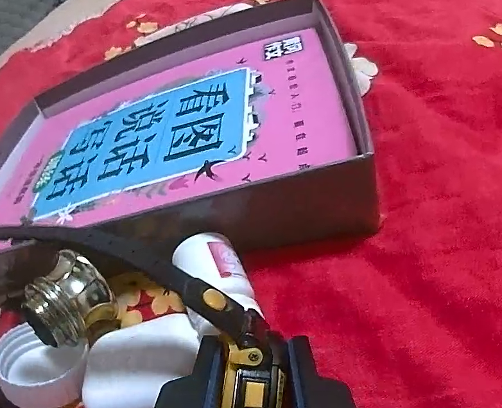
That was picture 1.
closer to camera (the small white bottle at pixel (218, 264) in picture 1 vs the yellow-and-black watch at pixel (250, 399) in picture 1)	yellow-and-black watch
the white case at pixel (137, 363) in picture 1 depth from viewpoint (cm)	14.1
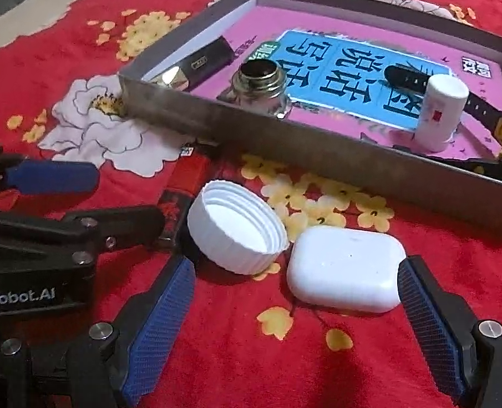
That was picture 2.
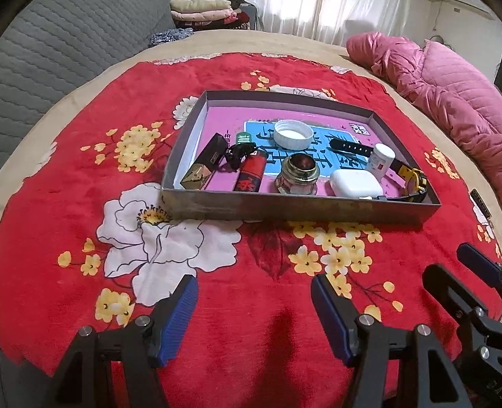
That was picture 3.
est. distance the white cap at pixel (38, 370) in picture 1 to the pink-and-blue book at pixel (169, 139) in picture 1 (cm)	16.2
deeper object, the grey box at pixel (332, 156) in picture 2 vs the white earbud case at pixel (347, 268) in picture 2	grey box
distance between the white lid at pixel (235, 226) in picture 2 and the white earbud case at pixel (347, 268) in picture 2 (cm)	5.6
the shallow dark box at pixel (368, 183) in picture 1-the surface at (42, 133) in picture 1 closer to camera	shallow dark box at pixel (368, 183) in picture 1
